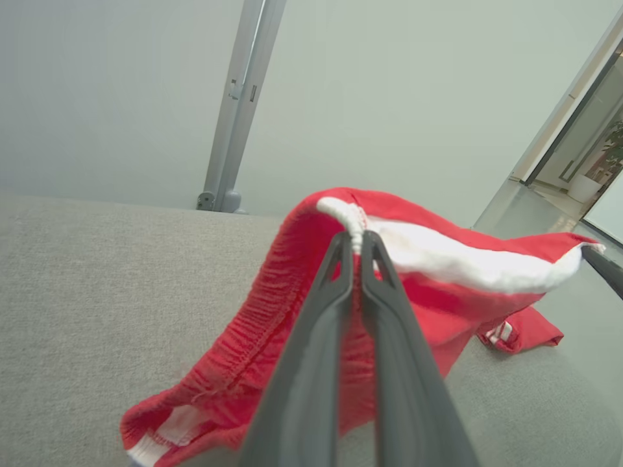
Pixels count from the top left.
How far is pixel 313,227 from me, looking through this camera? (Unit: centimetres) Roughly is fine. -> 11 centimetres
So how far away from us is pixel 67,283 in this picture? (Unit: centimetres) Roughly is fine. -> 31 centimetres
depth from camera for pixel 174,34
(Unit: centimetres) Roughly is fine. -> 57 centimetres
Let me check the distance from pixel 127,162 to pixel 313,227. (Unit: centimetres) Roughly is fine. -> 70 centimetres
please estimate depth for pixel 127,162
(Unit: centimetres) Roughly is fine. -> 68 centimetres
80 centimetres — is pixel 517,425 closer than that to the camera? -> Yes
